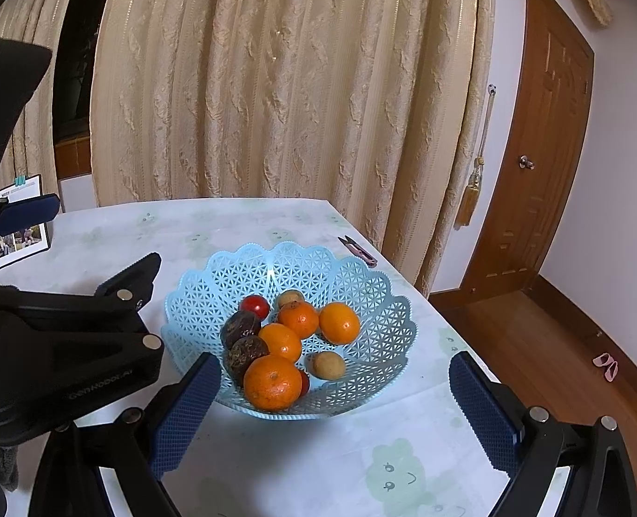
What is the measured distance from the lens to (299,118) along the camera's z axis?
763mm

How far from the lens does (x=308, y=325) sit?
0.252 metres

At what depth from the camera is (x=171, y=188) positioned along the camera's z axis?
2.166 feet

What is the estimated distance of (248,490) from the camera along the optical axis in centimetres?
13.7

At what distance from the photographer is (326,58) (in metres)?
0.683

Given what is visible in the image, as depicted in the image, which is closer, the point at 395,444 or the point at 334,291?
the point at 395,444

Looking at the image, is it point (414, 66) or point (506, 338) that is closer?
point (414, 66)

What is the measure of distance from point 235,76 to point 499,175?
1.250 meters

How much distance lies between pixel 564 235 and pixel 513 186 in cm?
92.0

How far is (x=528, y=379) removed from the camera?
3.679 ft

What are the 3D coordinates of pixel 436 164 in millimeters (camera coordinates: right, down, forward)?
(382, -316, 846)

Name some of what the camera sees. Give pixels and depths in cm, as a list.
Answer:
- light blue lattice basket [373,296]: 28.9 cm
- table [312,482]: 14.9 cm

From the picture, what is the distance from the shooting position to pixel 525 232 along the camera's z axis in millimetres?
1502

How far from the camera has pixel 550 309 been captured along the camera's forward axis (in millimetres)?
1705

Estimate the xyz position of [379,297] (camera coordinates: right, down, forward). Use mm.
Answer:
(61, 39, 283)

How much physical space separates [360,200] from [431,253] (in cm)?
35.4

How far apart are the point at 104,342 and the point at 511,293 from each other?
237.0 cm

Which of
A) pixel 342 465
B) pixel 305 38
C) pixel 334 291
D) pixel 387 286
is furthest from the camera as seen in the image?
pixel 305 38
